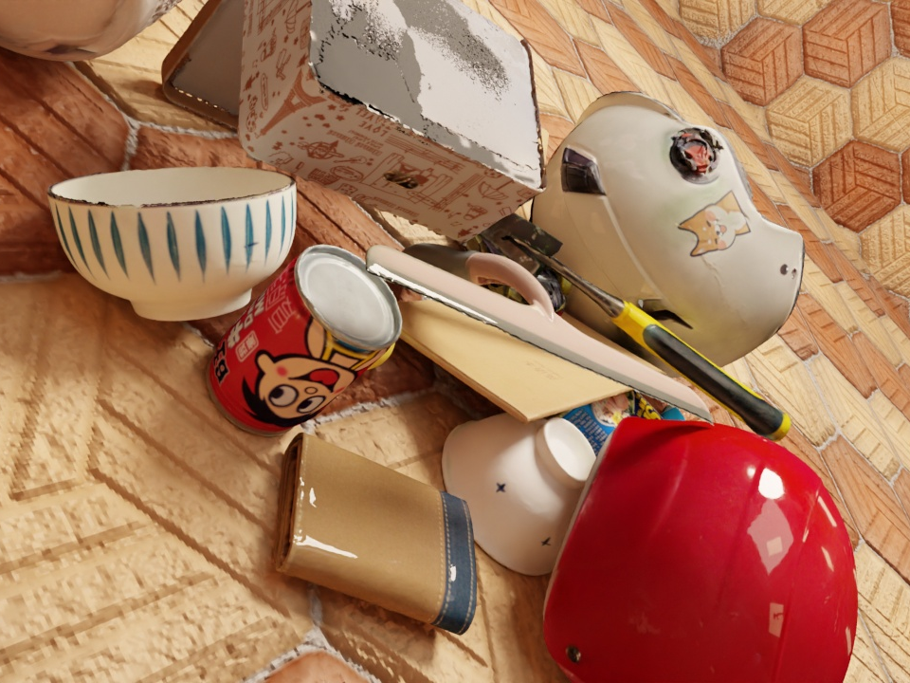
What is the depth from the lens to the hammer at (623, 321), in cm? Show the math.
Edge pixels: (494, 225), (789, 427)
True size parallel to the image plane ~ 27.4 cm
Apparent size = sqrt((789 - 494)**2 + (427 - 225)**2) = 358 px
Focal length ~ 870 px
Distance = focal length * true size / apparent size = 870 * 27.4 / 358 = 66.6 cm
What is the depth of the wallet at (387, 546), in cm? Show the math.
Edge pixels: (279, 498), (476, 566)
True size parallel to the image plane ~ 11.3 cm
Apparent size = sqrt((476 - 279)**2 + (566 - 498)**2) = 208 px
Distance = focal length * true size / apparent size = 870 * 11.3 / 208 = 47.3 cm
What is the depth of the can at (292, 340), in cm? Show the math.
Edge pixels: (229, 419), (374, 274)
True size parallel to the image plane ~ 10.9 cm
Apparent size = sqrt((374 - 229)**2 + (419 - 274)**2) = 205 px
Distance = focal length * true size / apparent size = 870 * 10.9 / 205 = 46.3 cm
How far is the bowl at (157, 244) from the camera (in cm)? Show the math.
Edge pixels: (57, 235), (295, 235)
True size parallel to the image plane ~ 12.3 cm
Apparent size = 295 - 57 = 238 px
Distance = focal length * true size / apparent size = 870 * 12.3 / 238 = 45.0 cm
